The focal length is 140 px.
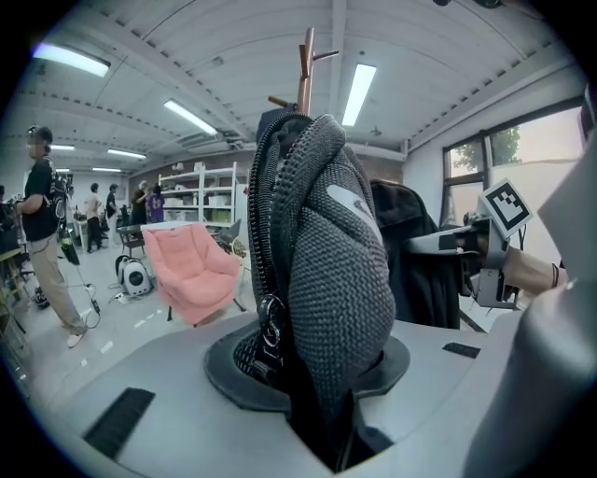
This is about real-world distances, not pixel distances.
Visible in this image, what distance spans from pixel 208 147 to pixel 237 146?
0.875 m

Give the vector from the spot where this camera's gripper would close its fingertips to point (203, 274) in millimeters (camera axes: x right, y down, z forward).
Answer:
(-905, 279, 1005)

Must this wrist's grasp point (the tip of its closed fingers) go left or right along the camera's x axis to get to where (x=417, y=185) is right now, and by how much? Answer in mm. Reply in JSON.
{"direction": "right", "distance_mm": 2405}

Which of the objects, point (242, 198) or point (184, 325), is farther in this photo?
point (242, 198)

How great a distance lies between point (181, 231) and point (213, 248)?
362 millimetres

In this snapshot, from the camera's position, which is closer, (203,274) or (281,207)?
(281,207)

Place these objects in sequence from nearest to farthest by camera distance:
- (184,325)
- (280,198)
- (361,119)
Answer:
1. (280,198)
2. (184,325)
3. (361,119)

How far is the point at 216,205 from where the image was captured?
302.1 centimetres

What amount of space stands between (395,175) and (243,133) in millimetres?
3651

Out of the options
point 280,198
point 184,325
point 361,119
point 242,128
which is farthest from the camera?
point 242,128

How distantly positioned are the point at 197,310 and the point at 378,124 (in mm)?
3733

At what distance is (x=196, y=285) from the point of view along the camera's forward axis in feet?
3.136

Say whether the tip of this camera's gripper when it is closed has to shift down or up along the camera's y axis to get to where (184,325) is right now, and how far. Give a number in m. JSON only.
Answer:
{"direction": "down", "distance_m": 0.747}

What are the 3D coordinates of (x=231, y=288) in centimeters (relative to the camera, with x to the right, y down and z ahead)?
(-62.5, 44.8, 113.9)

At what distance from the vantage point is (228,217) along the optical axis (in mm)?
3116

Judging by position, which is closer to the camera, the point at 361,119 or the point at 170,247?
the point at 170,247

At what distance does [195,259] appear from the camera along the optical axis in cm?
114.5

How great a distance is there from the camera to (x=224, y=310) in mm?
1237

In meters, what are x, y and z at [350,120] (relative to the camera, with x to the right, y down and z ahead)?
(0.737, -1.811, 1.740)

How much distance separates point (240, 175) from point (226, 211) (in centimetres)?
94.7

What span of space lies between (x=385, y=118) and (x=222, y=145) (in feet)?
11.828

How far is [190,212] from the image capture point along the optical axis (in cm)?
302.7

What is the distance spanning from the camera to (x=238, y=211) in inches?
113.32

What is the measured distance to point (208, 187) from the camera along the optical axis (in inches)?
128.67

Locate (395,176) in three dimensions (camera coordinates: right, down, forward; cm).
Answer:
(226.2, -149.1, 289.2)

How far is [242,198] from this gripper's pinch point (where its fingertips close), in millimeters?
3129

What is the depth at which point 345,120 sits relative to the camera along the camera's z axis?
69.41 inches
